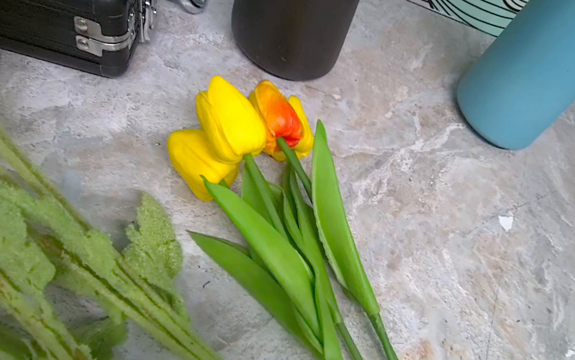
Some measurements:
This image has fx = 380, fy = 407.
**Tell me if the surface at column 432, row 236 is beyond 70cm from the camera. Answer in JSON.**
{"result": false}

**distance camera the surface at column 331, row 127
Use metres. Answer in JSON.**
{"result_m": 0.342}

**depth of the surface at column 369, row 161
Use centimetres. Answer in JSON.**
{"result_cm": 33.1}

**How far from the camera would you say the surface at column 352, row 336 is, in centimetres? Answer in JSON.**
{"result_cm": 23.9}

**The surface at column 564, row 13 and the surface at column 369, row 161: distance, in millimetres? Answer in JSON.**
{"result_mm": 198}

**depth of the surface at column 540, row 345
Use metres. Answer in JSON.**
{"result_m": 0.271}

